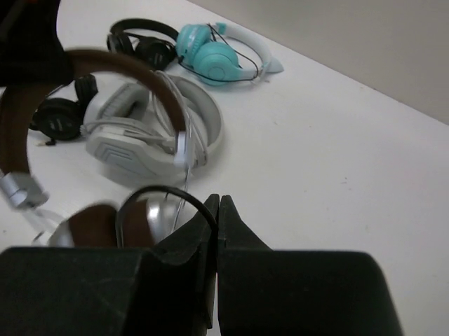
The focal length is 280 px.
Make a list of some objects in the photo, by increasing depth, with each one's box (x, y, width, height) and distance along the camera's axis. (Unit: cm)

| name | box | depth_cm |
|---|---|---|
| white headphones | [81, 71, 142, 107] | 36.3 |
| black headphones | [29, 74, 69, 70] | 41.8 |
| turquoise headphones | [175, 23, 108, 63] | 51.7 |
| black headphones | [107, 18, 71, 52] | 53.2 |

